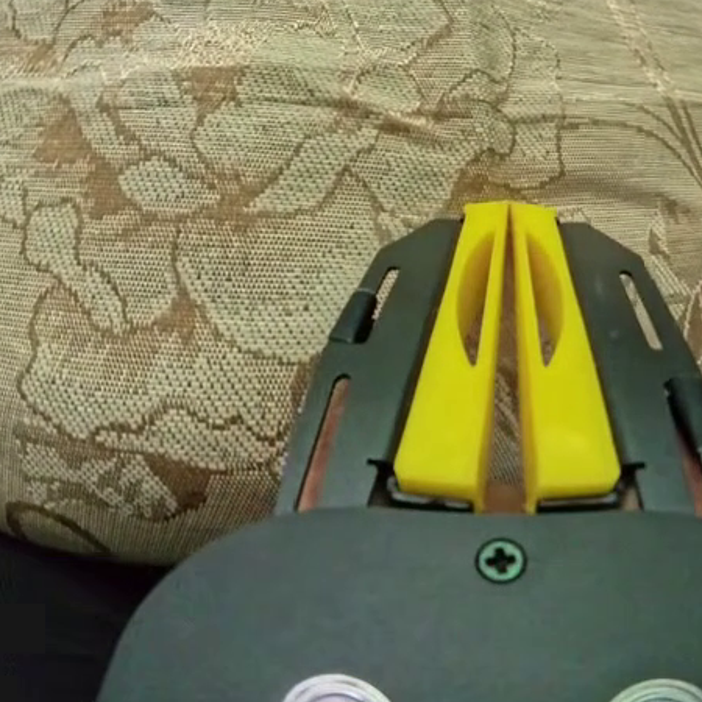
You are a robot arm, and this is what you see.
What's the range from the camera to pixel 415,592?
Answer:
About 5.5 cm.
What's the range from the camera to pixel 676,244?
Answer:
About 15.9 cm.
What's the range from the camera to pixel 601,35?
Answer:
About 15.9 cm.
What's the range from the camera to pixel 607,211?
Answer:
About 15.7 cm.
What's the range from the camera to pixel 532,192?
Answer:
About 15.5 cm.
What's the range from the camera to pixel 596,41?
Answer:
About 15.9 cm.
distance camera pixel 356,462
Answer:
About 7.4 cm.
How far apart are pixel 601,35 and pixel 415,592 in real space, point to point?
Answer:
About 24.7 cm.
